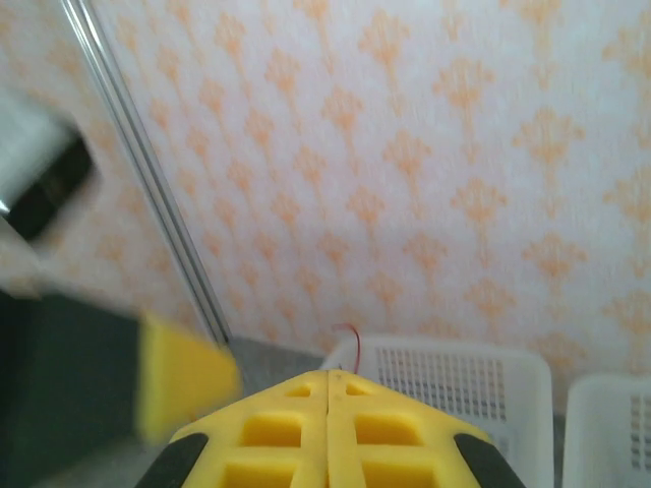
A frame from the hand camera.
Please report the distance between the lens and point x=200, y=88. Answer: Roughly 59 cm.
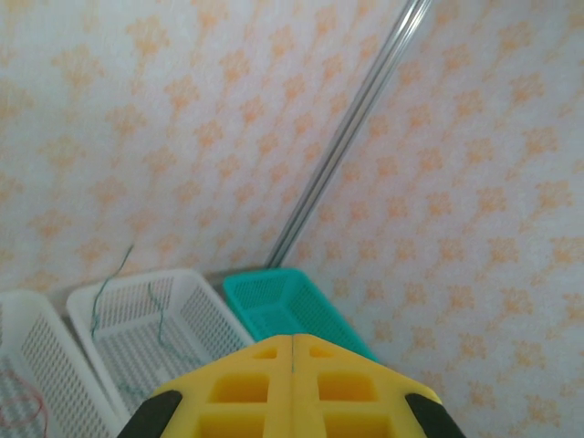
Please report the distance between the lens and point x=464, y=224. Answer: Roughly 69 cm.
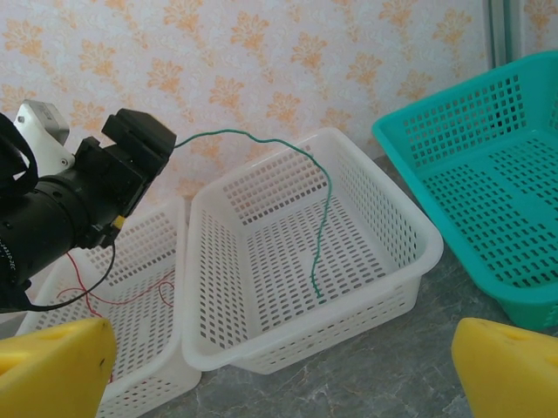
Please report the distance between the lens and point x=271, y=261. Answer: Roughly 52 cm.
